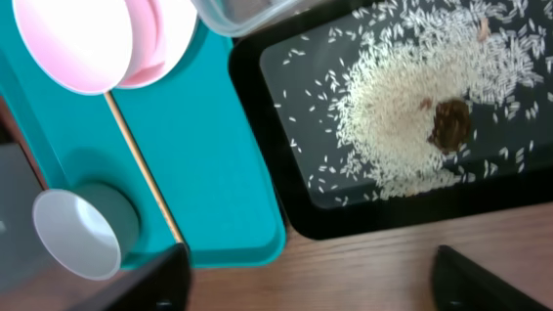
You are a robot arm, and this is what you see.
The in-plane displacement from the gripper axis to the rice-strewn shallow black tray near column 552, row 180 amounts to 0.19 m to the right and 0.06 m down.
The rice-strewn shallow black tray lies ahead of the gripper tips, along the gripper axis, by 0.14 m.
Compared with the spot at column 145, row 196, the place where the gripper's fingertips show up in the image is lower.
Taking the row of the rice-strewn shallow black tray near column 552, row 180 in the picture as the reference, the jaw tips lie below it.
